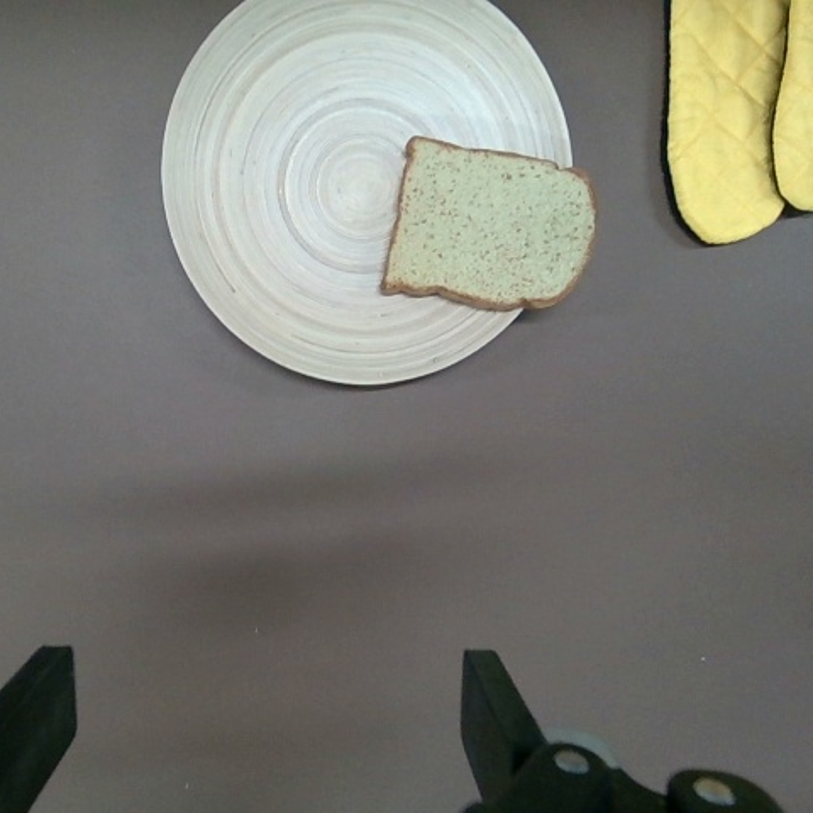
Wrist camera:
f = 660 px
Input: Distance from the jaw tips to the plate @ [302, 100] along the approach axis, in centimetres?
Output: 35.6 centimetres
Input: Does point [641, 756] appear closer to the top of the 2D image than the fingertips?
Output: No
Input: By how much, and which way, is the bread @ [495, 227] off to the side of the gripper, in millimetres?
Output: Right: 142 millimetres
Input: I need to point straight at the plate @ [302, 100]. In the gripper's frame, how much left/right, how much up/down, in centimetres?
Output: Right: 0.1 centimetres; up: 27.0 centimetres
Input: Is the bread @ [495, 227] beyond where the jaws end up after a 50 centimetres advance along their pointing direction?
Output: No
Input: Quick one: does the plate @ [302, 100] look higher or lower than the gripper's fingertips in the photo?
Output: Higher
